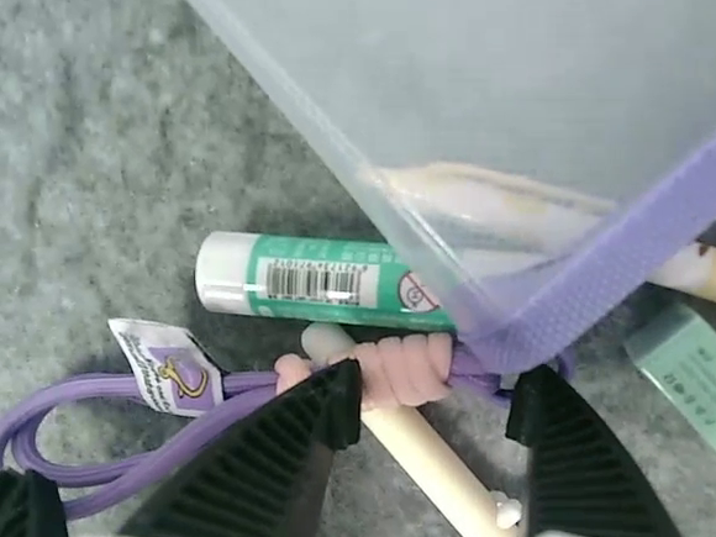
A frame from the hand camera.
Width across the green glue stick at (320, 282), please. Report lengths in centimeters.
~1.9 centimeters

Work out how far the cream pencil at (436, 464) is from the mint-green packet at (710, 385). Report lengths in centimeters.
~6.3 centimeters

